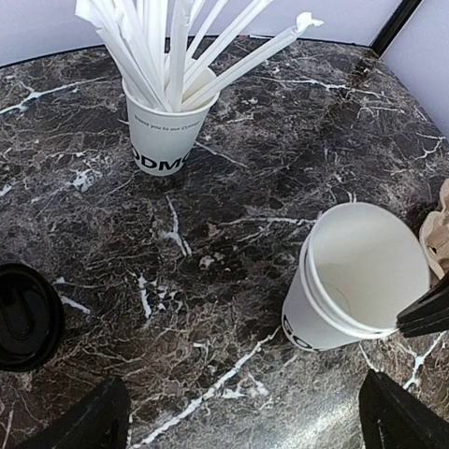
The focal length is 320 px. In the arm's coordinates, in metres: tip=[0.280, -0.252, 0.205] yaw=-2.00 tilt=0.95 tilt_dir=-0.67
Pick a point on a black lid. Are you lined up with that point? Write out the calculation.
Black lid: pixel (16, 320)
Going straight down, the gripper lands at: (177, 387)
Gap right in the picture: about -0.147 m
Gap up in the picture: about 0.040 m
Picture right, in the arm's axes = (cos(yaw), sin(yaw)) = (cos(-2.00), sin(-2.00)) = (-0.416, -0.909)
Picture up, in the arm's axes = (-sin(yaw), cos(yaw)) = (0.909, -0.416)
Move = gap right * picture right + gap up * picture up = -0.147 * (-0.416, -0.909) + 0.040 * (0.909, -0.416) = (0.098, 0.117) m
New position = tip + move = (0.280, -0.252) + (0.098, 0.117) = (0.378, -0.135) m
Length of the move = sqrt(0.098^2 + 0.117^2) = 0.153 m
Lined up (within 0.02 m)? 0.153 >= 0.02, so no
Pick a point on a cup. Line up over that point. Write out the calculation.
Cup: pixel (162, 136)
Going straight down, the gripper lands at: (177, 387)
Gap right in the picture: about -0.038 m
Gap up in the picture: about 0.205 m
Picture right, in the arm's axes = (cos(yaw), sin(yaw)) = (cos(-2.00), sin(-2.00)) = (-0.416, -0.909)
Picture up, in the arm's axes = (-sin(yaw), cos(yaw)) = (0.909, -0.416)
Move = gap right * picture right + gap up * picture up = -0.038 * (-0.416, -0.909) + 0.205 * (0.909, -0.416) = (0.202, -0.051) m
New position = tip + move = (0.280, -0.252) + (0.202, -0.051) = (0.482, -0.303) m
Length of the move = sqrt(0.202^2 + (-0.051)^2) = 0.208 m
Lined up to begin with (within 0.02 m)? 0.208 >= 0.02, so no
